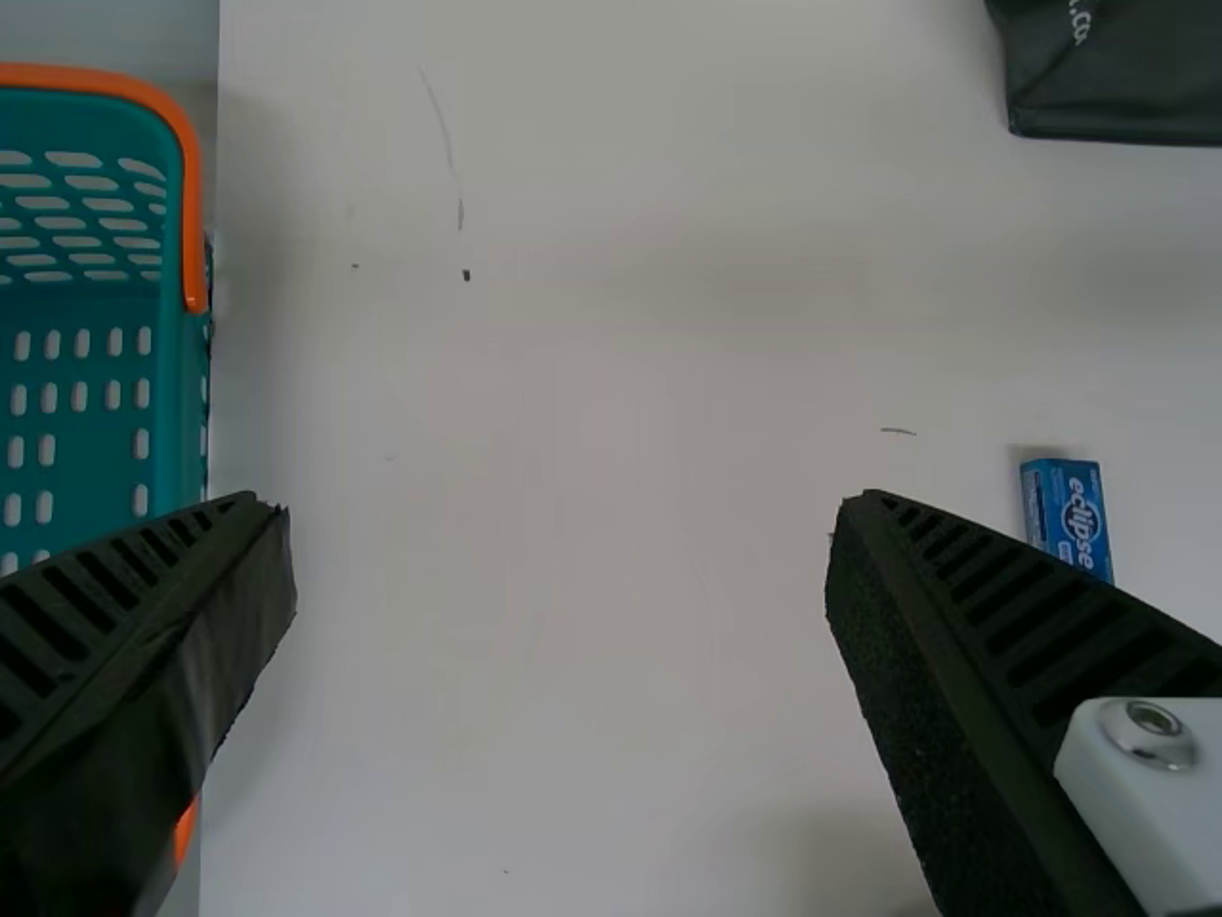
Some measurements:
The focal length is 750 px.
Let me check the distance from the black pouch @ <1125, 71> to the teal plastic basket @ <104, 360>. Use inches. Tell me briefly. Estimated: 26.8 in.
